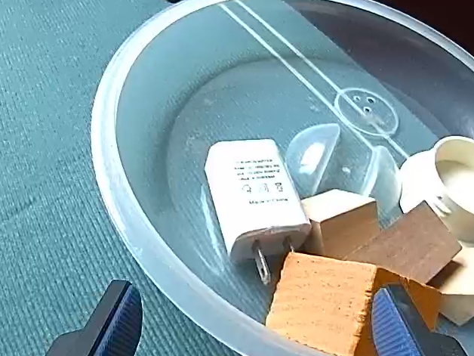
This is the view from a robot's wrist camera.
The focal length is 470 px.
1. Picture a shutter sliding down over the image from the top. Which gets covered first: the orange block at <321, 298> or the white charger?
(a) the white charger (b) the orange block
a
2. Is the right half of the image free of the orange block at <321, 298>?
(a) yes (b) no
b
